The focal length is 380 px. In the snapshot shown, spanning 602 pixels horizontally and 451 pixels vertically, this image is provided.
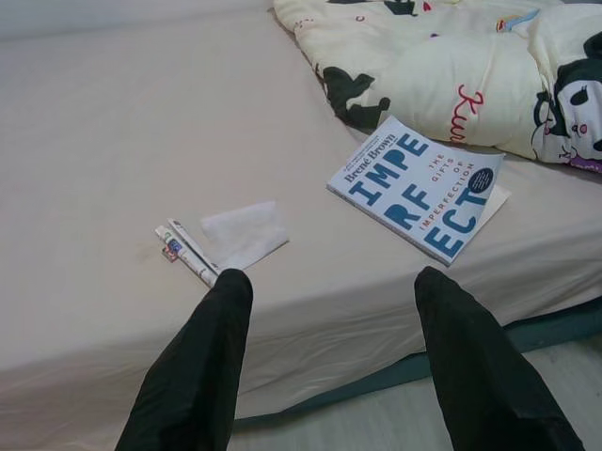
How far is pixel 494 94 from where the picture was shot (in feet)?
1.644

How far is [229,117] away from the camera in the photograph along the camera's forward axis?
0.639 metres

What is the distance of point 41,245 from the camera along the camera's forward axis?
496mm

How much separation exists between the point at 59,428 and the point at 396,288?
467mm

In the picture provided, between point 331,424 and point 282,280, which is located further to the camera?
point 331,424

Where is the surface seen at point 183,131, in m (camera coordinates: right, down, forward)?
(-0.195, -0.153, 0.628)

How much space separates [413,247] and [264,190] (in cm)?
20.8

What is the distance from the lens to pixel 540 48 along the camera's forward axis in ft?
1.658

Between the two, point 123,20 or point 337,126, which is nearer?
point 337,126

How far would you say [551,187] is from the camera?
0.510 metres

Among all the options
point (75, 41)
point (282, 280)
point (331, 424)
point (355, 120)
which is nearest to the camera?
point (282, 280)

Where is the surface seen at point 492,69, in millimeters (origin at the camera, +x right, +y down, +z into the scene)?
(253, -207, 505)

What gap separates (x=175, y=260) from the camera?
1.510 ft

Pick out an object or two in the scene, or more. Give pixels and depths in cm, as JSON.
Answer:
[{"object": "small rolled wrapper", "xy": [185, 252], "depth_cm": 45.6}, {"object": "white tissue", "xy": [243, 233], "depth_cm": 47.5}]

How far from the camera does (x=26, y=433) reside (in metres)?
0.486

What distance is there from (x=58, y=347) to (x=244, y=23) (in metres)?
0.758

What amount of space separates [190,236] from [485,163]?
372 millimetres

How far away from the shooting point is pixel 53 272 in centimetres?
46.7
